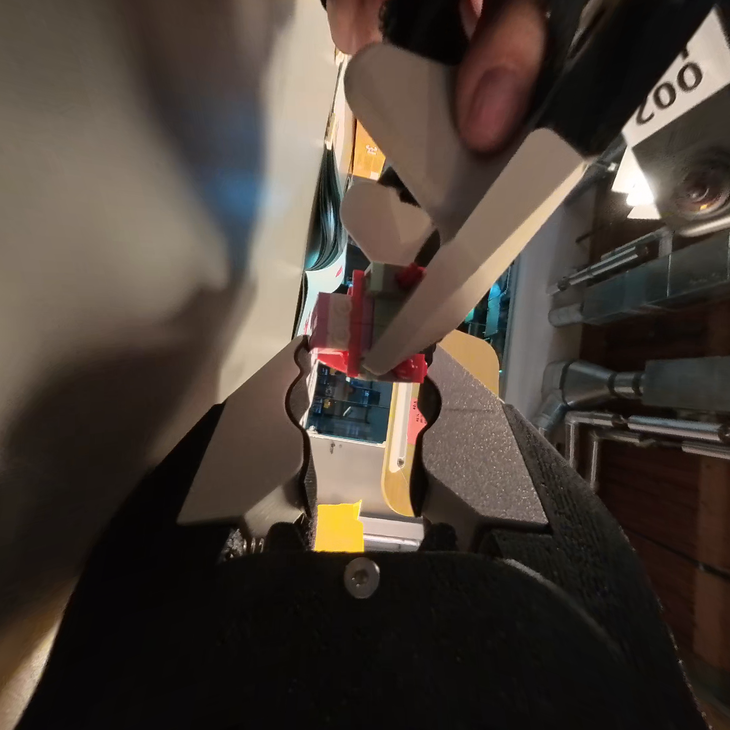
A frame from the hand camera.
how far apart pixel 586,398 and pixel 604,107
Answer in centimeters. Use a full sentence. The segment joining pixel 586,398 and pixel 604,107 has a length of 313.3 centimeters.
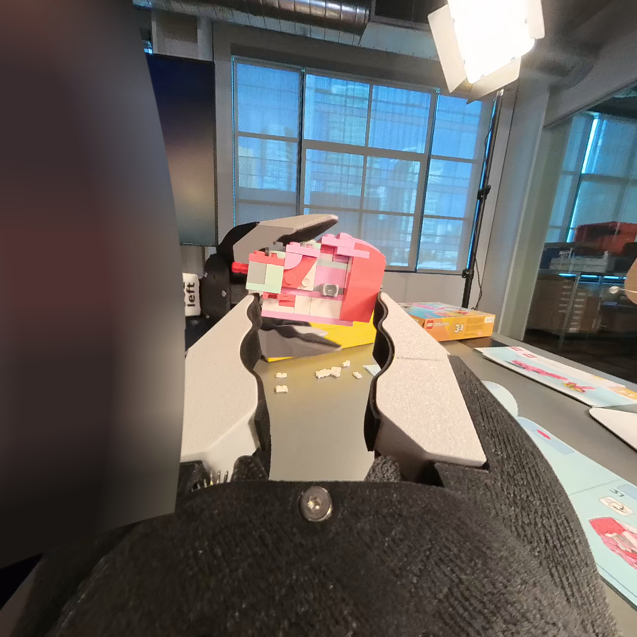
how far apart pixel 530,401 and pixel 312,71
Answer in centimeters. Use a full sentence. The segment joining pixel 530,401 and pixel 312,71 has a length of 364.1 centimeters.
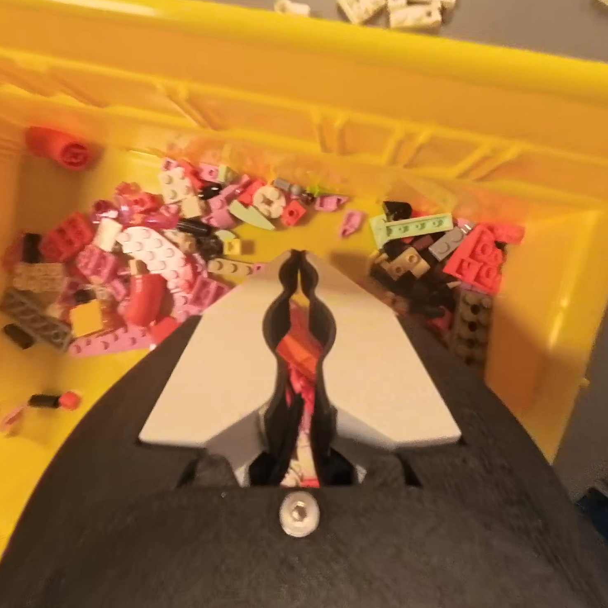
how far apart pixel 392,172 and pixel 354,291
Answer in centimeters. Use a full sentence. The segment joining pixel 392,172 and pixel 354,291 has a length of 4.8 centimeters.
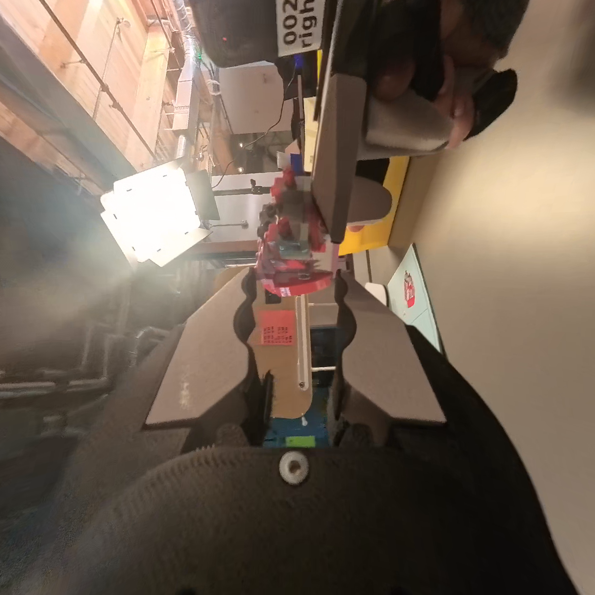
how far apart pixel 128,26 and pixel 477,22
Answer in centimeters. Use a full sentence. The segment joining pixel 128,26 and pixel 477,22 has a length of 624.6 centimeters.
